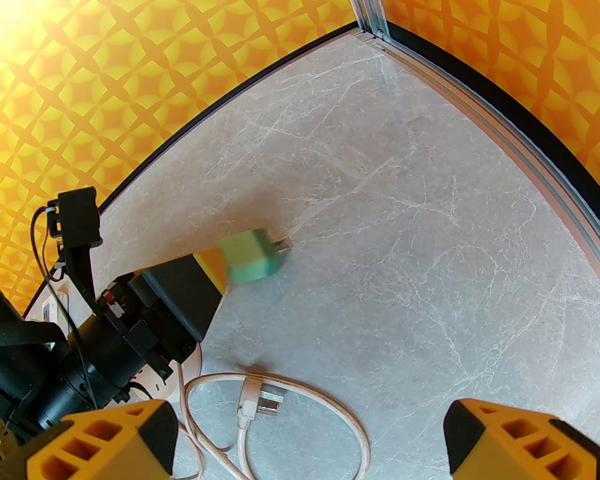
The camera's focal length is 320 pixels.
<question>Is it the spot at (429, 104) or the white plug at pixel (255, 399) that's farther from the camera?</question>
<answer>spot at (429, 104)</answer>
<question>If you measured straight from the white plug at pixel (255, 399) to the spot at (461, 425) with a ruler, what would you get, in centimeters?</question>
<answer>19.3</answer>
<question>How far away from the viewer does the spot at (370, 424) sit, in centimeters?</question>
<answer>22.3</answer>
<question>Range to the spot at (460, 150), in centimeters?</question>
<answer>26.6</answer>
<question>Assess if the spot at (371, 122) is at a larger distance from the camera than the spot at (461, 425). (yes/no)</question>
<answer>yes</answer>
<question>how about the spot at (253, 36), is it farther than 20 cm from the camera
(yes/no)</question>
<answer>yes</answer>
